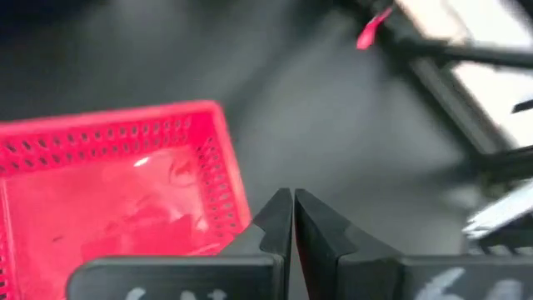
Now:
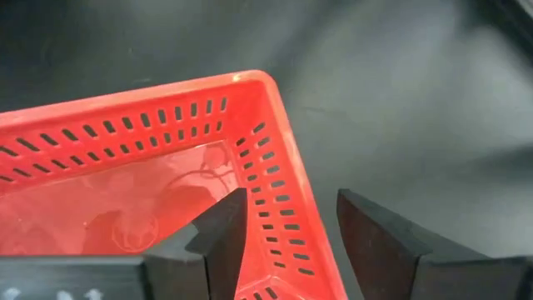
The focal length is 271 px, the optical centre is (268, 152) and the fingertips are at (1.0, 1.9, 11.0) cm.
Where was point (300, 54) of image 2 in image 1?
[252, 91]
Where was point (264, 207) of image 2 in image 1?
[215, 203]
